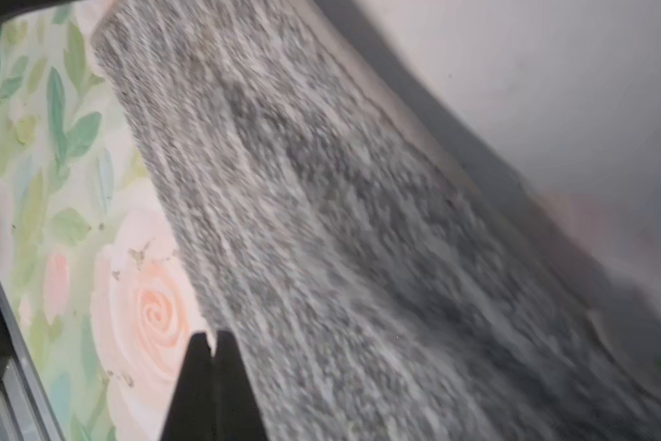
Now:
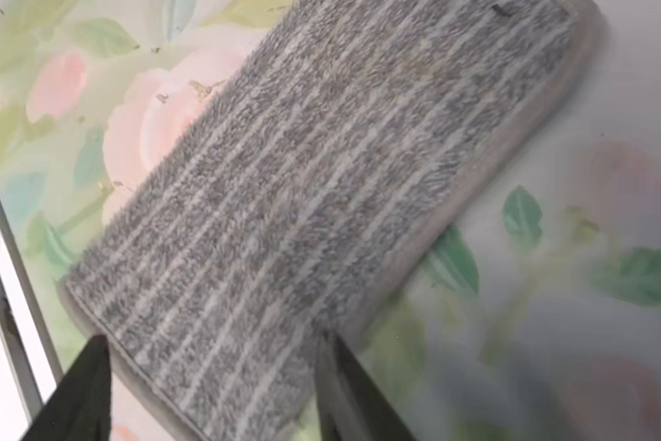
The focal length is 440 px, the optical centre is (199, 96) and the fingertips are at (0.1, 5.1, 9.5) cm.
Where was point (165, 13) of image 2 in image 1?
[97, 186]
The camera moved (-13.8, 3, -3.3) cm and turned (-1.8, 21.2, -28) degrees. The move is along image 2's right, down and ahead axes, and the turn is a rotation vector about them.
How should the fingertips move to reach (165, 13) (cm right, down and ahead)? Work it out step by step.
In image 1: (97, 186)
Lens distortion: small
With the camera's turn undone = (97, 186) rotated by (1.8, -21.2, 28) degrees = (-128, 74)
Parallax in x = -128 − 165 = -293 px
Pixels from centre = -128 − 199 = -327 px
Depth = (focal length × move right − pixels from centre × move ahead) / parallax = (440 × (-13.8) − (-327) × (-3.3)) / (-293) = (-6072 − 1079.1) / (-293) = -7151.1 / (-293) = 24.4 cm
Right of the camera ≈ -1.9 cm
Down from the camera ≈ -4.3 cm
Offset = (right, down, depth) − fingertips = (-1.9, -4.3, 24.4) − (0.1, 5.1, 9.5) = (-2.0, -9.4, 14.9) cm
Would closing now pinch that exact spot? no
